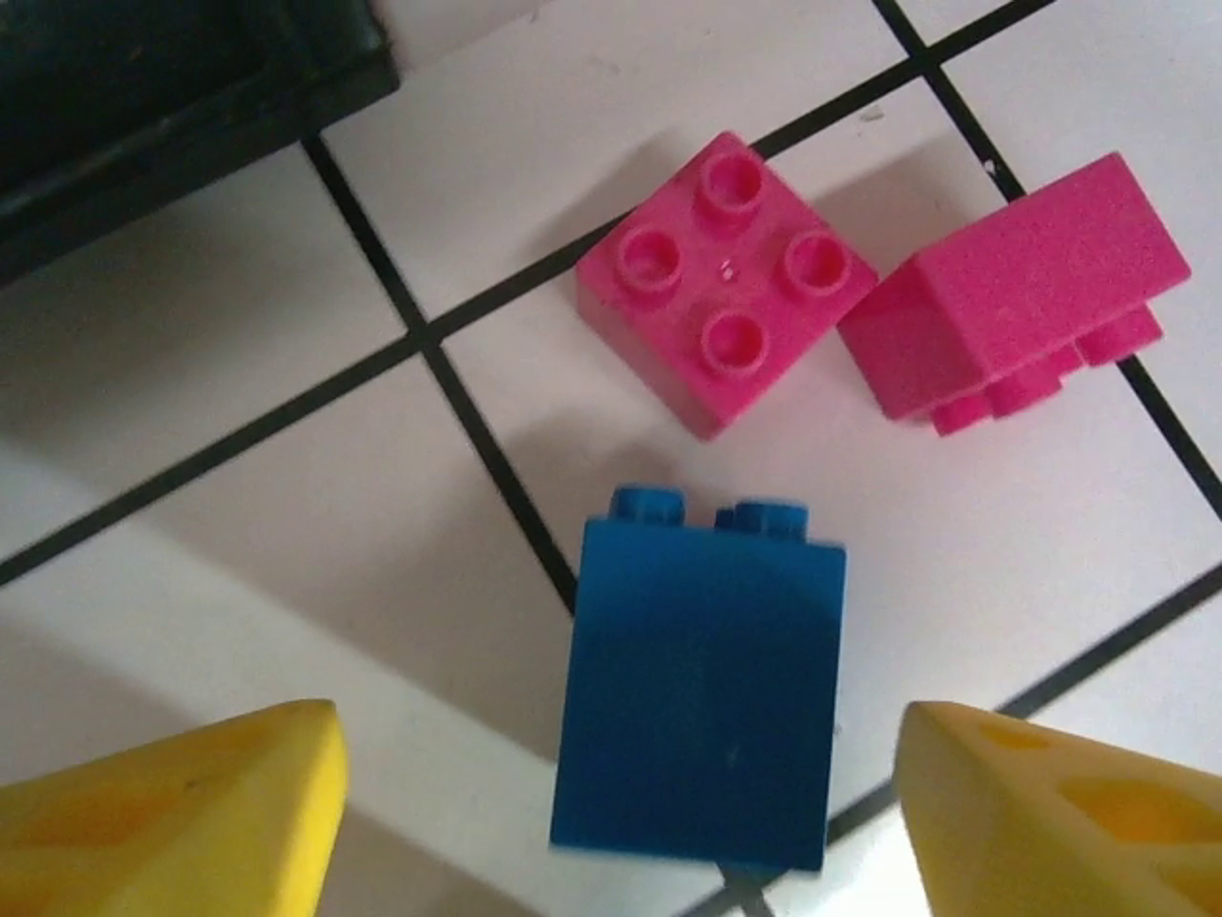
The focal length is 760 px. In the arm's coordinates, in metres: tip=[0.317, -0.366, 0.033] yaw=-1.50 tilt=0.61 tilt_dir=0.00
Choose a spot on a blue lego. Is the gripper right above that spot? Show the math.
Blue lego: at (697, 698)
Spot straight below the gripper: (618, 738)
Gap right in the image ~ 0.009 m
Gap up in the image ~ 0.006 m
Image right, in the arm's axes = (cos(yaw), sin(yaw)) = (cos(-1.50), sin(-1.50)) = (0.071, -0.997)
Image up, in the arm's axes = (-sin(yaw), cos(yaw)) = (0.997, 0.071)
Move = gap right * image right + gap up * image up = 0.009 * (0.071, -0.997) + 0.006 * (0.997, 0.071) = (0.007, -0.009) m
Goal = tip + move = (0.317, -0.366) + (0.007, -0.009) = (0.324, -0.375) m
Length of the move = sqrt(0.007**2 + (-0.009)**2) = 0.011 m
Lined up (within 0.02 m)? 0.011 < 0.02, so yes
